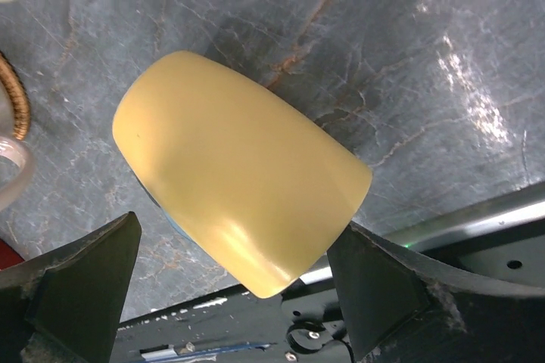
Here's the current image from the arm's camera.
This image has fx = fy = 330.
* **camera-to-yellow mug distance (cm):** 11.9
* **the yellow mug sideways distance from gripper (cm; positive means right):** 0.4
